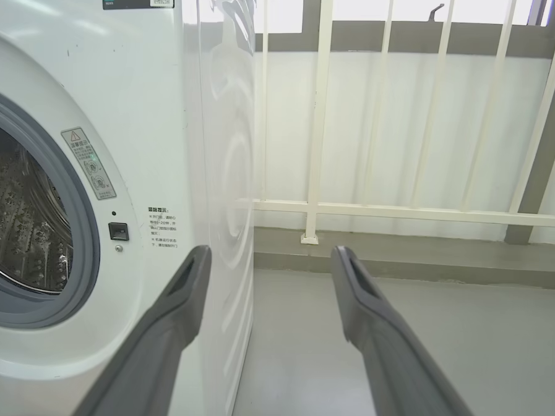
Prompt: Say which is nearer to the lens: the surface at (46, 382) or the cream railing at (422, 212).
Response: The surface at (46, 382)

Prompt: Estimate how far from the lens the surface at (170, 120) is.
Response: 27.9 cm

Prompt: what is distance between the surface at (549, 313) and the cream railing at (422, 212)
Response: 48.1 cm

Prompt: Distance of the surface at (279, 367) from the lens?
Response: 74.4 cm

